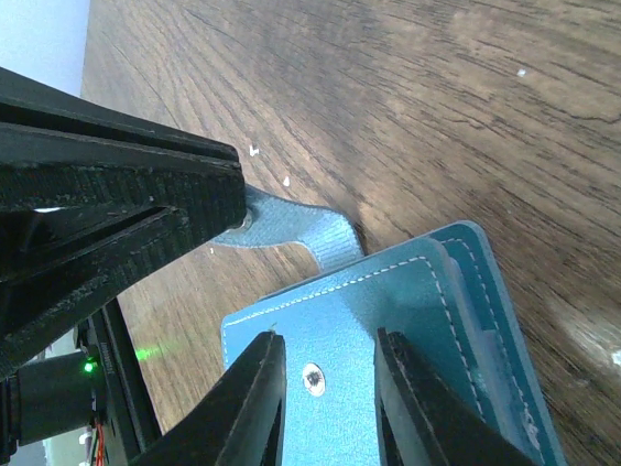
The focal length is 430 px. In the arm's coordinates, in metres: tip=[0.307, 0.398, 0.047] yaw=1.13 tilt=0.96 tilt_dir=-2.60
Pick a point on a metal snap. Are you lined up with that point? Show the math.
Metal snap: at (315, 381)
Where the gripper would land if it went straight down: (367, 346)
Gap right in the picture ≈ -0.019 m
Gap up in the picture ≈ -0.013 m
Picture right, in the arm's axes = (cos(yaw), sin(yaw)) = (cos(1.13), sin(1.13)) = (0.427, 0.904)
Picture up, in the arm's axes = (-sin(yaw), cos(yaw)) = (-0.904, 0.427)
Move = gap right × picture right + gap up × picture up = -0.019 × (0.427, 0.904) + (-0.013) × (-0.904, 0.427) = (0.004, -0.023) m
New position = tip + move = (0.307, 0.398) + (0.004, -0.023) = (0.311, 0.375) m
Length of the move = √(0.004² + (-0.023)²) = 0.023 m
Lined up (within 0.02 m)? 0.023 ≥ 0.02, so no
